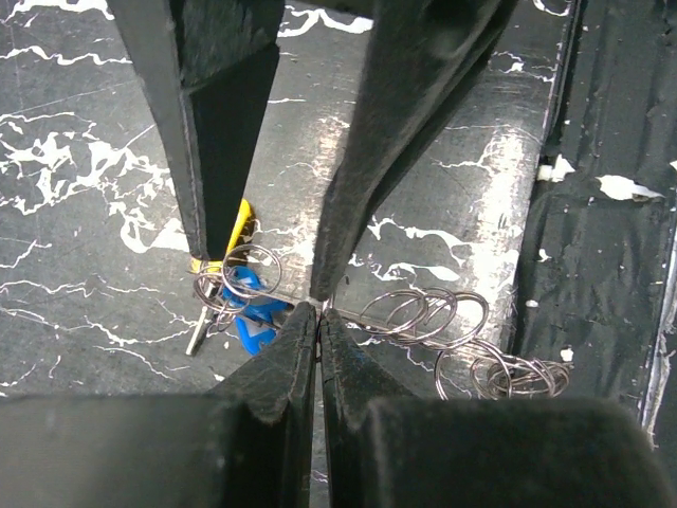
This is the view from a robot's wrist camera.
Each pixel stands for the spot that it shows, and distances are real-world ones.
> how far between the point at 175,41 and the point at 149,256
About 19.0 cm
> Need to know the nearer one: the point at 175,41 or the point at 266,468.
The point at 266,468
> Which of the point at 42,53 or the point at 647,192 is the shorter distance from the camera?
The point at 647,192
